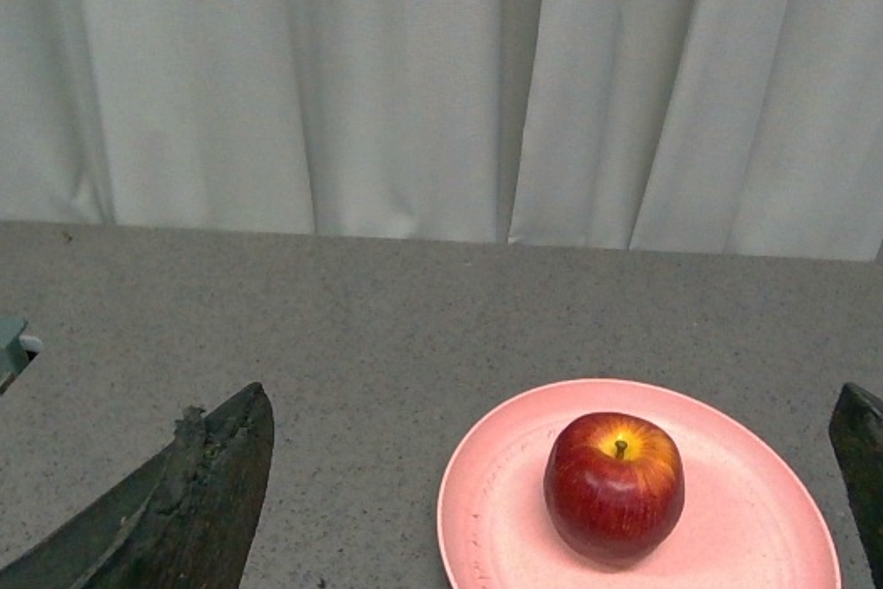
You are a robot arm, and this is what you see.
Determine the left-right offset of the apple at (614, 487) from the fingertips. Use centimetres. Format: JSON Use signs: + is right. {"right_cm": 5.9}
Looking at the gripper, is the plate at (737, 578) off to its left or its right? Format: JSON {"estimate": "right"}
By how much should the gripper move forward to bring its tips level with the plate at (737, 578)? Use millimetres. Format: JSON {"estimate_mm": 169}
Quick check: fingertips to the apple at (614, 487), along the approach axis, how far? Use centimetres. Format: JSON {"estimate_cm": 17.0}
